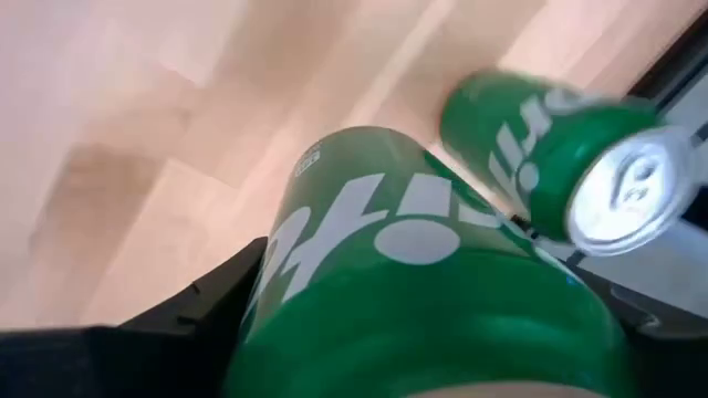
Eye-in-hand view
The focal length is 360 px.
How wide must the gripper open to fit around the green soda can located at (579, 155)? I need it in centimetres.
6.1cm
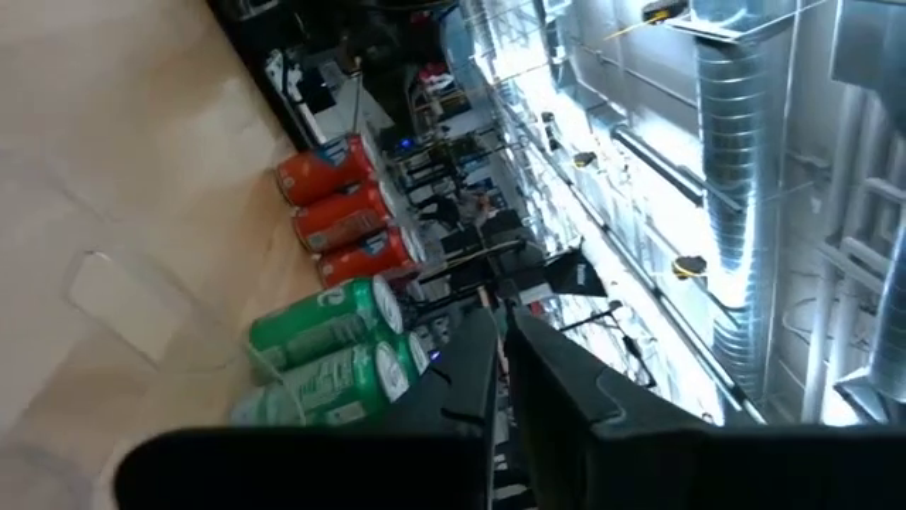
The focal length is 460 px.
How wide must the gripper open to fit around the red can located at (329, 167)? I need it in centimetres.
5.8cm
